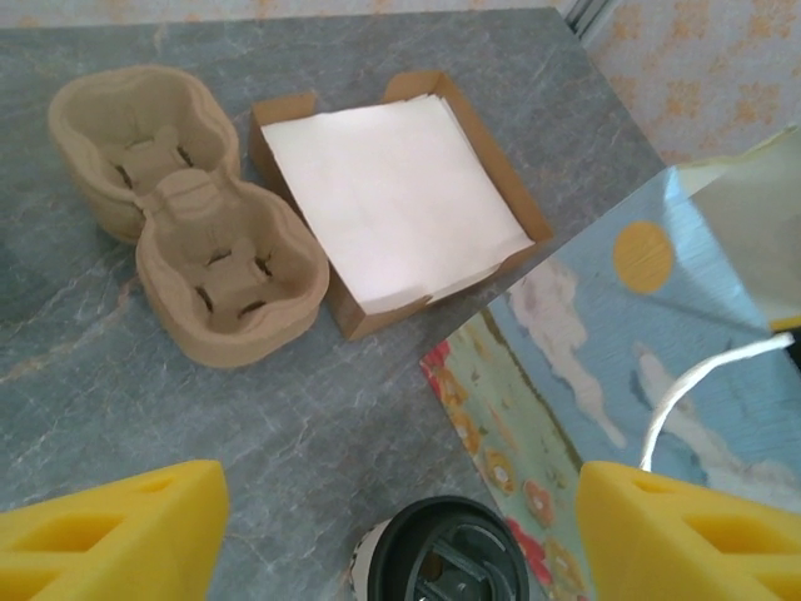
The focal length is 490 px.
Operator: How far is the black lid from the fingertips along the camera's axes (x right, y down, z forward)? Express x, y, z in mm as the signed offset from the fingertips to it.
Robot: (25, 92, 156)
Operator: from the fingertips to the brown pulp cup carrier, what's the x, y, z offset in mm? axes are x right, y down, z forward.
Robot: (-116, -58, 254)
